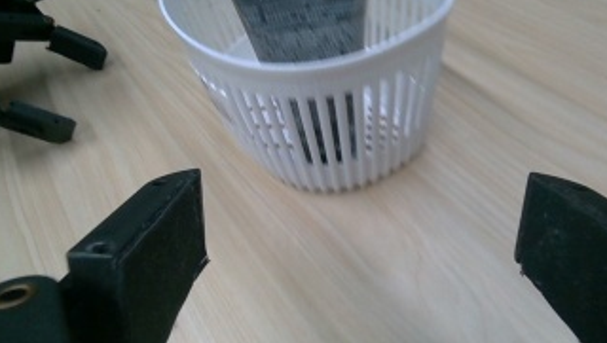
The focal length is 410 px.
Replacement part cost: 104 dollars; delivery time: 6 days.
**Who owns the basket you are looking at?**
I can't tell from the photo.

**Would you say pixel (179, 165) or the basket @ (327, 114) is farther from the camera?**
pixel (179, 165)

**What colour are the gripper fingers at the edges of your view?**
Black.

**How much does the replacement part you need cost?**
104 dollars.

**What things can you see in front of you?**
I see a white slatted basket with a dark grey object in it, a light wood surface, my black gripper fingers and some other black parts at the upper left.

